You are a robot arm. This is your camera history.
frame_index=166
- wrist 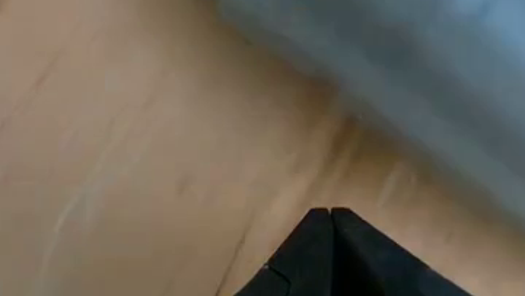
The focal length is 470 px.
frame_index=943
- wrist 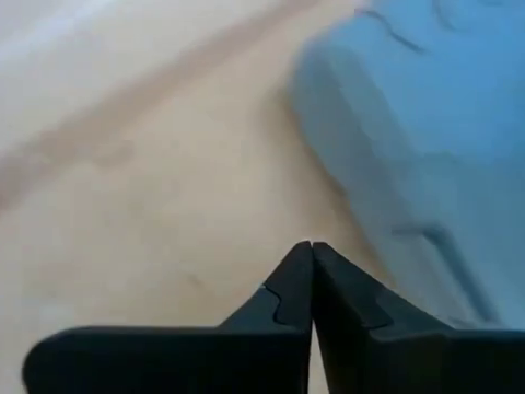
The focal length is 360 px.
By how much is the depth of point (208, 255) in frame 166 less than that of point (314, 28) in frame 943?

4.9 cm

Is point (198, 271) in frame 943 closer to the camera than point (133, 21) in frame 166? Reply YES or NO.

NO

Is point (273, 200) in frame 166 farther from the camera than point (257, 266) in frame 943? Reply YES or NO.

NO

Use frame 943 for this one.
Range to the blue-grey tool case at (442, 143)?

13.5 cm

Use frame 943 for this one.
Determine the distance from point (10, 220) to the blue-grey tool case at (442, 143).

16.2 cm

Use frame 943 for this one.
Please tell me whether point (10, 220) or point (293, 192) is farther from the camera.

point (293, 192)

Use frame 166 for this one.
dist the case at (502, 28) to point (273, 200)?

8.4 cm

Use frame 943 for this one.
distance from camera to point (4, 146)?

12.8 cm

